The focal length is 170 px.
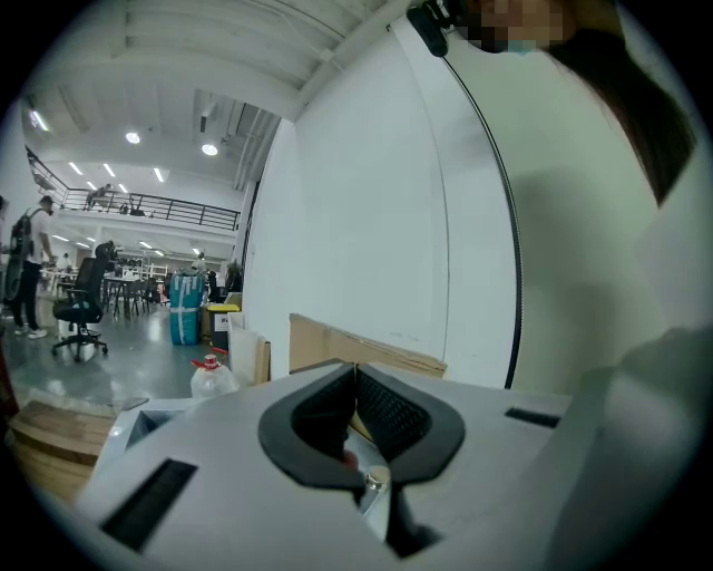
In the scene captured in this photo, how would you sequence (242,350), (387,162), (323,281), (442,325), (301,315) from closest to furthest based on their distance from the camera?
(442,325), (387,162), (323,281), (301,315), (242,350)

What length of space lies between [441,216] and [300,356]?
23.42 inches

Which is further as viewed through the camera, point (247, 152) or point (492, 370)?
point (247, 152)

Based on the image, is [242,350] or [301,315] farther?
[242,350]

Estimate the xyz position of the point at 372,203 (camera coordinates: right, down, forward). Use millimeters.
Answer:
(43, -195, 386)

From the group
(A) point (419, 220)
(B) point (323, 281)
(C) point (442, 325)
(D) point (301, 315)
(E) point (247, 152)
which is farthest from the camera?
(E) point (247, 152)

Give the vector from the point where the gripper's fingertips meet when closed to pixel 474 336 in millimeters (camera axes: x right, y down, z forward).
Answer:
(159, 21, 91)

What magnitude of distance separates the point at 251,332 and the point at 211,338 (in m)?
1.252

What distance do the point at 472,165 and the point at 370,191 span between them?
247 millimetres

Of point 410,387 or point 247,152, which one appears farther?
point 247,152

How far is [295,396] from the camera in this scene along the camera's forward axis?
0.066m

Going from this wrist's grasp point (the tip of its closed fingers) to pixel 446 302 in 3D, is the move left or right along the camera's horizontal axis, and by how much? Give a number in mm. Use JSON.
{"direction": "right", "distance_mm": 133}

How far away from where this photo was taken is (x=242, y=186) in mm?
5295

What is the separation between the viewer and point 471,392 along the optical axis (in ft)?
0.200

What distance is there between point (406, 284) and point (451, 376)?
0.171 meters

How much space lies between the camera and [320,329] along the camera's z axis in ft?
1.572

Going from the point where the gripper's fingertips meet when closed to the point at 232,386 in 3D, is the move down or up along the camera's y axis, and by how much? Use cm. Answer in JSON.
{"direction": "down", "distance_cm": 49.3}

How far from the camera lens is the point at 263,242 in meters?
1.278

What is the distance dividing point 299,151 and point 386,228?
1.092 meters

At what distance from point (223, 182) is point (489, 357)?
7.908 m

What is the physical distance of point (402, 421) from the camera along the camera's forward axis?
0.212 ft

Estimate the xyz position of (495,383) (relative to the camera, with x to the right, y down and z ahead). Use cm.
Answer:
(19.0, 13.6, 16.7)

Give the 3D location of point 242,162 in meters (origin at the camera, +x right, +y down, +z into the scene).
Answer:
(-3.864, -4.150, 4.366)

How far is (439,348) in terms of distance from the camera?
0.237m

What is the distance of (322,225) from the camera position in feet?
1.854

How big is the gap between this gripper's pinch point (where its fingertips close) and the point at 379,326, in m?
0.236

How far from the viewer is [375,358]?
30.6 cm
